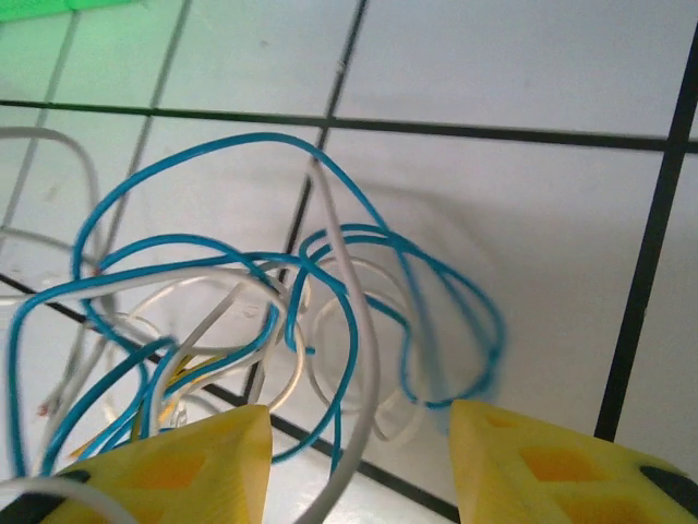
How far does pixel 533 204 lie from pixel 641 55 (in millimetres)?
45

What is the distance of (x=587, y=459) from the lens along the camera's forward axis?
0.067m

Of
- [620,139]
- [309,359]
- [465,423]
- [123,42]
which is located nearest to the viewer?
[465,423]

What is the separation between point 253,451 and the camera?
81 millimetres

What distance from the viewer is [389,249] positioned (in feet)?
0.423

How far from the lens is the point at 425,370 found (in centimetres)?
11.7

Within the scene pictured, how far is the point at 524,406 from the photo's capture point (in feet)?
0.343

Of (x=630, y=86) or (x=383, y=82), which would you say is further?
(x=383, y=82)

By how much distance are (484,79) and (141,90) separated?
16.4 centimetres

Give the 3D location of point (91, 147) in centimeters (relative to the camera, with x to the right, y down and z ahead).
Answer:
(-13.1, -6.0, 21.6)

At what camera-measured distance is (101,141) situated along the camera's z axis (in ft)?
0.698

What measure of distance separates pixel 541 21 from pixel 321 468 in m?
0.143

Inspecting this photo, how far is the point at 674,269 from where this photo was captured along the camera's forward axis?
0.313 feet

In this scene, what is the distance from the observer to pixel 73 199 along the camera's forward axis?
0.215m

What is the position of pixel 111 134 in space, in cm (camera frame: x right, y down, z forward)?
(-11.6, -6.5, 21.0)

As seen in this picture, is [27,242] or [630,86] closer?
[630,86]

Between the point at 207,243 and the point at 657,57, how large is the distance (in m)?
0.148
